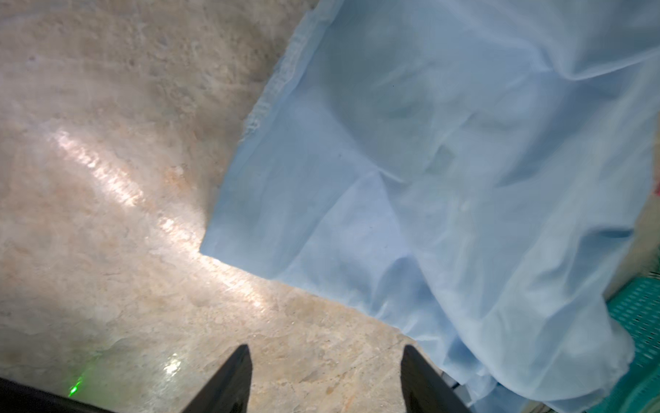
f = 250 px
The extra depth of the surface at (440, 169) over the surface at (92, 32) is 7.7 centimeters.
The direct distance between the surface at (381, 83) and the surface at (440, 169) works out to 6.9 centimeters.
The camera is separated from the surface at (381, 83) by 14.7 centimeters.
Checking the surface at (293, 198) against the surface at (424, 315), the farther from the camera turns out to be the surface at (424, 315).
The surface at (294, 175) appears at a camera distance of 14.9 centimeters.
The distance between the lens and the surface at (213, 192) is 13.5 centimeters.
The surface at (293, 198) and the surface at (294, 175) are 1.4 centimeters apart.
